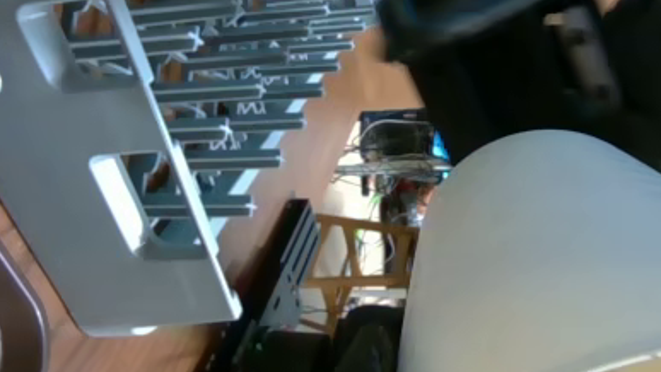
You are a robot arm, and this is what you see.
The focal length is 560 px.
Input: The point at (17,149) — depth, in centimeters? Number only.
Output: 27
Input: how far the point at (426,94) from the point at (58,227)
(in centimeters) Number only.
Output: 21
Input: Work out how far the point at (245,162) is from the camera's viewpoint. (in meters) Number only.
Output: 0.36
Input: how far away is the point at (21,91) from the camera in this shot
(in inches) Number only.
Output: 10
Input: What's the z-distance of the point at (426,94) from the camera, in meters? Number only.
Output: 0.18
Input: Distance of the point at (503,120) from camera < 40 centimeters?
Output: Yes
